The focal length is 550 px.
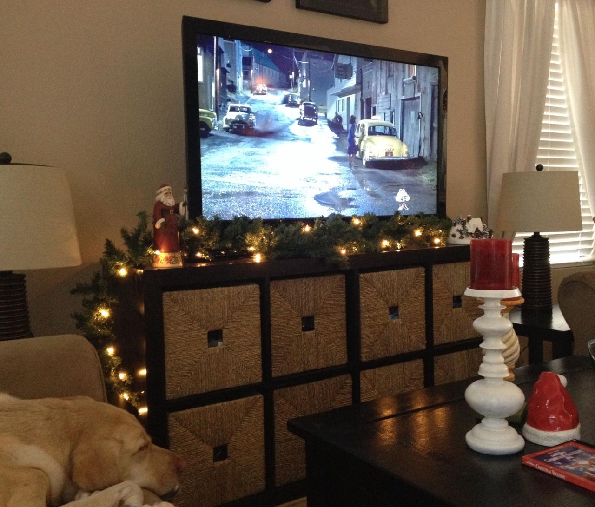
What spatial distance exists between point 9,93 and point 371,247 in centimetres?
149

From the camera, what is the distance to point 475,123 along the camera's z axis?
3244mm

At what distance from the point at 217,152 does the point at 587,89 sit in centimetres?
266

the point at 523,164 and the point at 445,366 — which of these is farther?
the point at 523,164

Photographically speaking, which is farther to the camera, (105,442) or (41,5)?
(41,5)

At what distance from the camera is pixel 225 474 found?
1858mm

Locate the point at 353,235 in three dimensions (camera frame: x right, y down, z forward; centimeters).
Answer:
(22, -7, 215)

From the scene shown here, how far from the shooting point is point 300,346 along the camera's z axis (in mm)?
2047

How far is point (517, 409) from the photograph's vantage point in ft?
3.55

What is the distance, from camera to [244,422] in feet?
6.23

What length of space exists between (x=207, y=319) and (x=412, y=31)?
6.75ft

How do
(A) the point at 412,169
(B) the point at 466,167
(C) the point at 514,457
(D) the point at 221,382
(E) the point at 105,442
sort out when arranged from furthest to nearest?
(B) the point at 466,167 → (A) the point at 412,169 → (D) the point at 221,382 → (C) the point at 514,457 → (E) the point at 105,442

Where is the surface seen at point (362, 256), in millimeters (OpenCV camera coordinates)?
(254, 11, 2158)

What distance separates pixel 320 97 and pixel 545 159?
1.90 metres

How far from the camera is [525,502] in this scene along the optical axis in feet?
3.04

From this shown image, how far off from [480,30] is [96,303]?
265cm

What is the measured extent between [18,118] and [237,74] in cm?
83

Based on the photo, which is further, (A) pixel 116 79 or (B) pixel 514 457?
(A) pixel 116 79

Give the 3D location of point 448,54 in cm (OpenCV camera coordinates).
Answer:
(86, -113, 312)

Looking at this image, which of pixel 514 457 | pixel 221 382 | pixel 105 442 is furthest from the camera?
pixel 221 382

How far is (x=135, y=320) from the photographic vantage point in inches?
73.0

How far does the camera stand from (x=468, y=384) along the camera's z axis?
61.6 inches

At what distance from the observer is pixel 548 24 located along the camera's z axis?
3309mm
